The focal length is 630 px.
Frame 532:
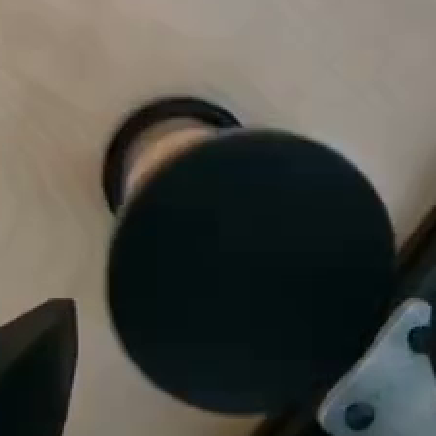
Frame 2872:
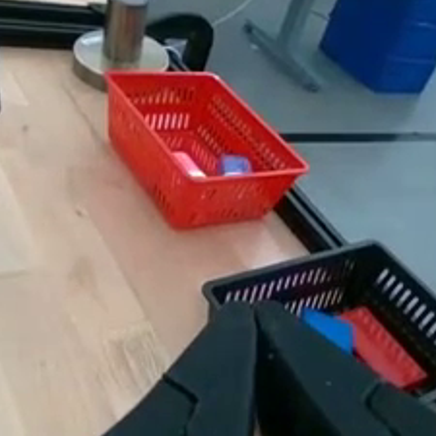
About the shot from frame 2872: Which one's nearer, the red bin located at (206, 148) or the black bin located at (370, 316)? black bin
